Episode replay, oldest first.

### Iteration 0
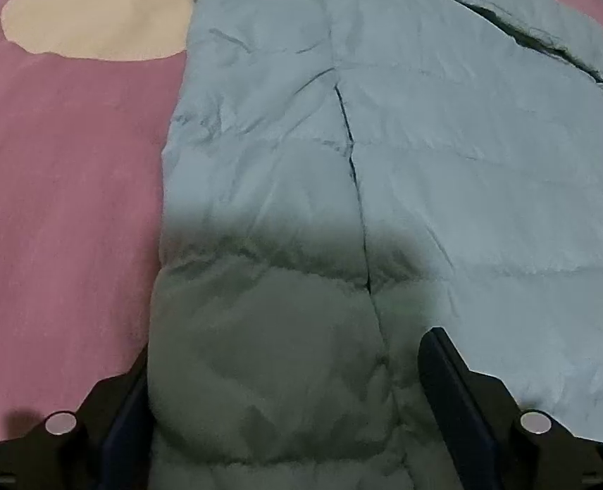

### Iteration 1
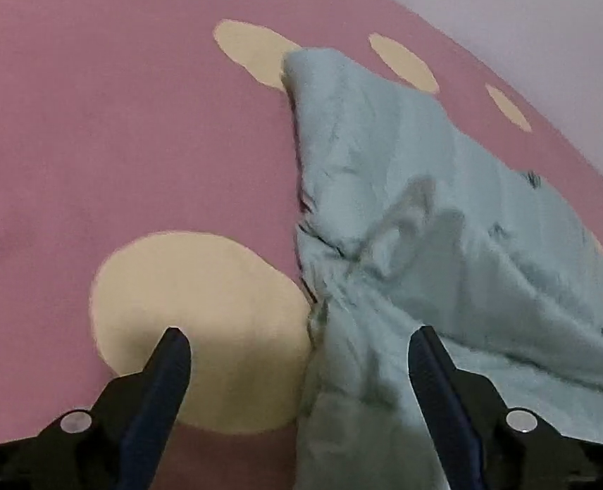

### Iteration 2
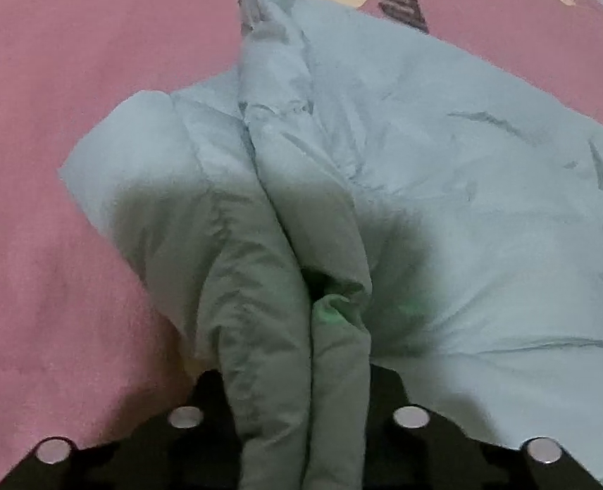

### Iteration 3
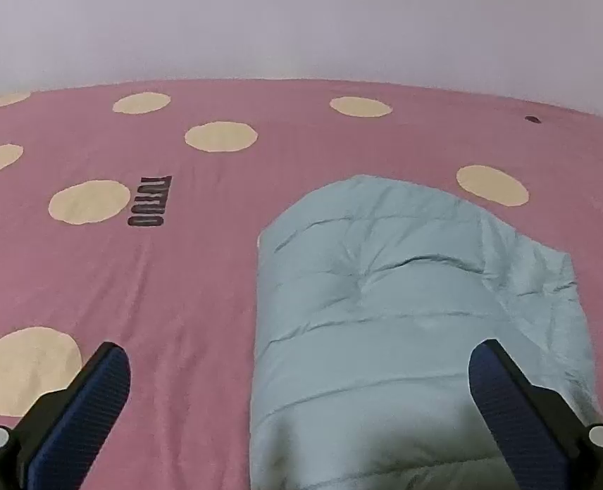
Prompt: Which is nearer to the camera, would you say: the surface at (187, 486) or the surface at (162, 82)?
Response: The surface at (187, 486)

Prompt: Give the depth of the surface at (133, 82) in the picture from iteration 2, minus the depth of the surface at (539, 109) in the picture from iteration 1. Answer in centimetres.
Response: -61.9 cm

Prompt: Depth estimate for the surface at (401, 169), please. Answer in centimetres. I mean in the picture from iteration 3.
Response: 56.6 cm

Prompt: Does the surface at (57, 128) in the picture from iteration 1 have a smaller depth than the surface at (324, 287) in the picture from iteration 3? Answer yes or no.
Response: Yes

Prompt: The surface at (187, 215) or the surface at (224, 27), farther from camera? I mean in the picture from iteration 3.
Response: The surface at (224, 27)

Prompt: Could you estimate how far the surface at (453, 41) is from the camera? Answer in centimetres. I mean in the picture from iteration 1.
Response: 70.5 cm

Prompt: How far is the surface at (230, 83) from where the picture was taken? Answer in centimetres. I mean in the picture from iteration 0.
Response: 15.0 cm

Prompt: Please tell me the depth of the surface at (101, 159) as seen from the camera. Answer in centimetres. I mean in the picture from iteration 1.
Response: 19.3 cm

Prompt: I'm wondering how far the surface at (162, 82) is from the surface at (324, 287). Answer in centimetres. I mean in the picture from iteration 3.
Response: 71.3 cm

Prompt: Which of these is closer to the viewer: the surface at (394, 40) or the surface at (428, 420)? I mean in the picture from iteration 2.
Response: The surface at (428, 420)

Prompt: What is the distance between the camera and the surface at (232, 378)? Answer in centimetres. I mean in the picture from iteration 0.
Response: 9.7 cm

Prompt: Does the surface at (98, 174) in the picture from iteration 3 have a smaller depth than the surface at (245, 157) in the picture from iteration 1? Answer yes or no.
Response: No

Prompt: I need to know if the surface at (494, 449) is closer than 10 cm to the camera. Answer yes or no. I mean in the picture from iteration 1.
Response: Yes

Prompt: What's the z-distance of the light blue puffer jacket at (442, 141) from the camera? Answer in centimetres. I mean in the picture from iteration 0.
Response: 16.8 cm

